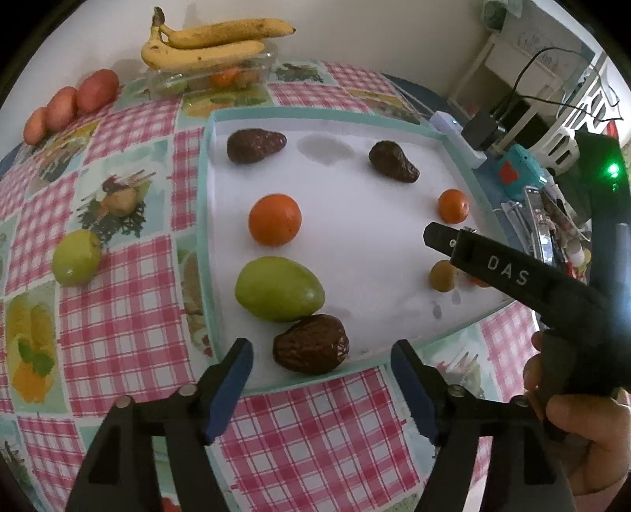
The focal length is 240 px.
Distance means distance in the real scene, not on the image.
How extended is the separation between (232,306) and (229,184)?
0.331 feet

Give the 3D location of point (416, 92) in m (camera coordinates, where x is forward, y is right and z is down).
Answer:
(0.388, 0.212, -0.406)

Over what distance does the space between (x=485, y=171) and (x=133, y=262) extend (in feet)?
1.656

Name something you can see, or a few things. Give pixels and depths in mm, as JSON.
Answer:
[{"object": "green mango", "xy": [279, 294], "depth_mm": 128}, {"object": "white tray", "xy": [379, 252], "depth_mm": 192}]

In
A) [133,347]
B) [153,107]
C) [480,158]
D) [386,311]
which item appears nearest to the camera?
[133,347]

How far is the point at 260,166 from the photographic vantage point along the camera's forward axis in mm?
191

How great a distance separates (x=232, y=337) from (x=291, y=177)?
5.45 inches

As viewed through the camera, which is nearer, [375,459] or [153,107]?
[375,459]

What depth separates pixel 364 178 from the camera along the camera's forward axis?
0.217 metres

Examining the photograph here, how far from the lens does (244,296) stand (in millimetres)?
127

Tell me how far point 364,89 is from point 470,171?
235mm

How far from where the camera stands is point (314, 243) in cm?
18.0

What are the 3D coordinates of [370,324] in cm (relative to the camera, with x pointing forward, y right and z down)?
(17.0, 3.6, 3.4)

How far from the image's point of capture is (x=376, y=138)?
9.79 inches

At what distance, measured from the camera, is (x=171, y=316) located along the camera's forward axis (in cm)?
13.9

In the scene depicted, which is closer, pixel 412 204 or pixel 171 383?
pixel 171 383

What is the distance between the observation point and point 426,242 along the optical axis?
6.62 inches

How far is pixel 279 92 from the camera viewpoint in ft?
0.815
